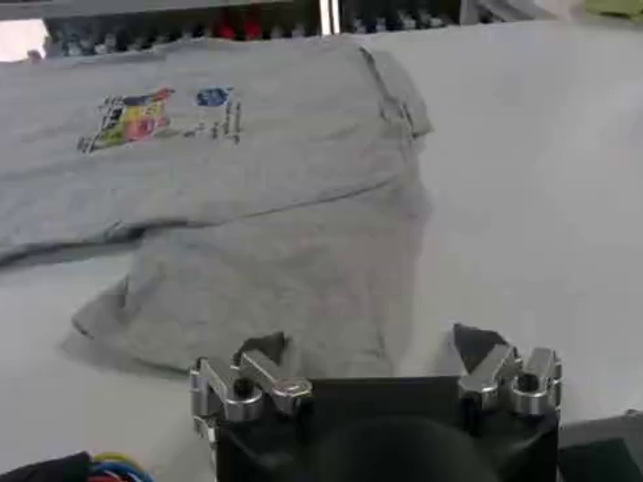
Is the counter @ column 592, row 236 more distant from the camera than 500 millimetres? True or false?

False

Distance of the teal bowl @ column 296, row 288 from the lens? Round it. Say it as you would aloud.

Not in view

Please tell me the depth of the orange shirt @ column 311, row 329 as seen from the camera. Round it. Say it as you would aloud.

No orange shirt in this image

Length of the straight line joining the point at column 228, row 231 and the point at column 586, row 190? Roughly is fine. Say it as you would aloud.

Two hundred sixty-eight millimetres

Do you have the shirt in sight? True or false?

True

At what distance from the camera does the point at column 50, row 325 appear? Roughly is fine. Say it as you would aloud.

Two hundred sixty-seven millimetres

